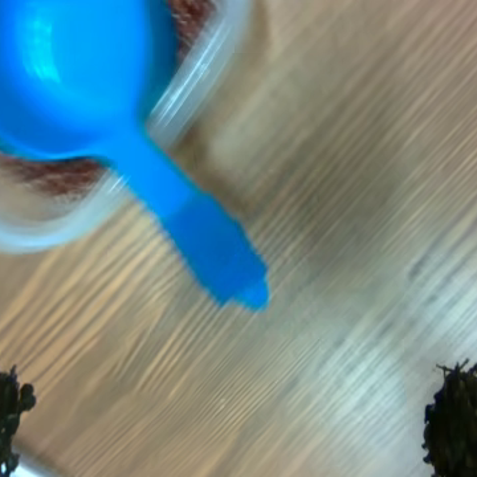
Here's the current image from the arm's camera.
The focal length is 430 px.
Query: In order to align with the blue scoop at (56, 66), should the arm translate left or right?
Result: left
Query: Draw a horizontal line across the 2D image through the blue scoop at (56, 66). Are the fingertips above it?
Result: no
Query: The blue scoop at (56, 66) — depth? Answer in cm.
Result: 20.0 cm
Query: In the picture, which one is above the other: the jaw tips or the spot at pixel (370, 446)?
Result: the jaw tips
